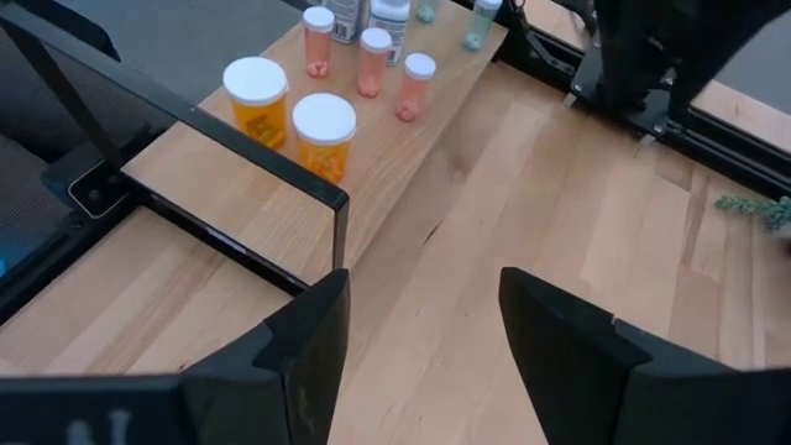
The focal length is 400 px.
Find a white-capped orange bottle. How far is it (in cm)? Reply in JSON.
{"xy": [418, 63], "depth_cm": 34.4}
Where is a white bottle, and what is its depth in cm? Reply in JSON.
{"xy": [388, 17], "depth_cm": 37.7}
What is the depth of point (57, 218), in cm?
34.8
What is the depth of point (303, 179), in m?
0.178
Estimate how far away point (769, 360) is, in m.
0.382
